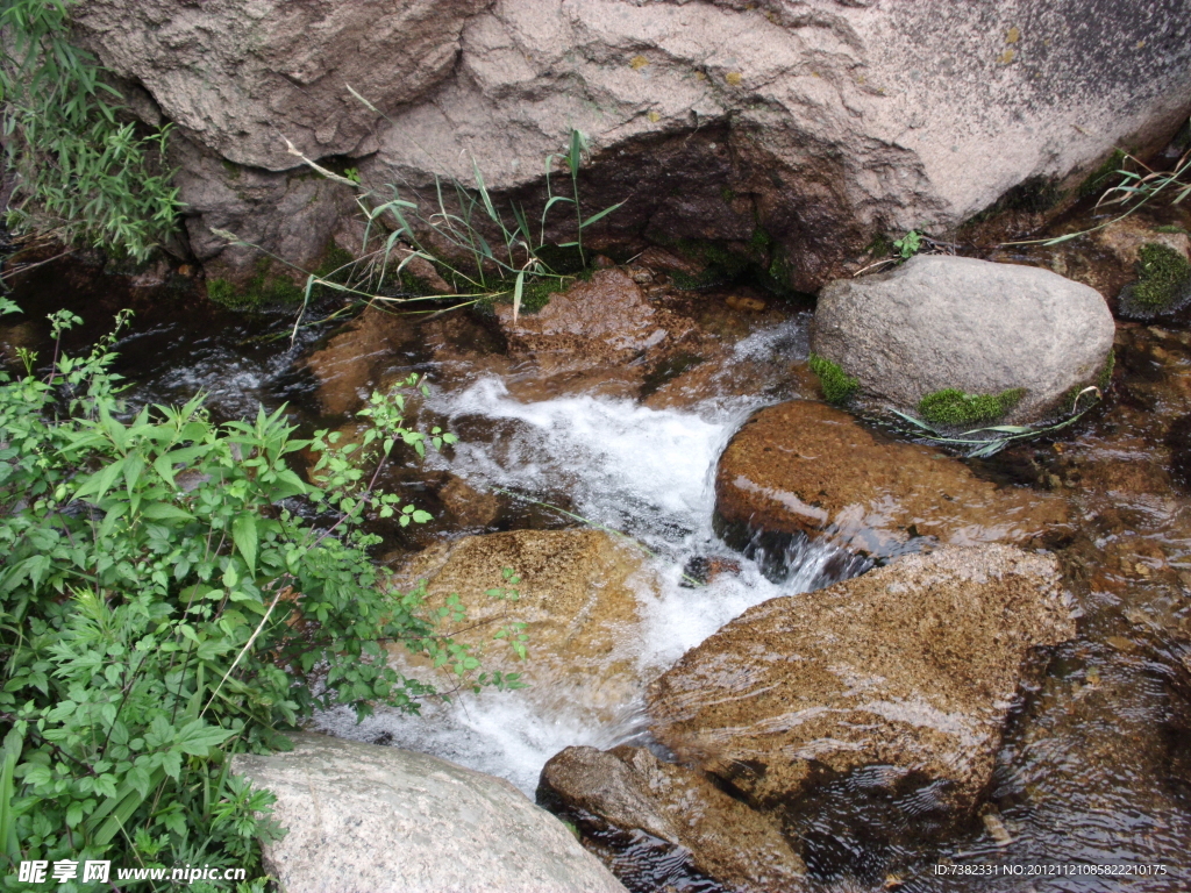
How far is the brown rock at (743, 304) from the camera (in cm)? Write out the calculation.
Edge pixels: (725, 300), (766, 306)
Real span ≈ 28.5 cm
Span in the image = sqrt((766 - 725)^2 + (306 - 300)^2) = 41 px
Focal length ≈ 760 px
Depth = focal length * real span / span in the image = 760 * 28.5 / 41 = 528.3 cm
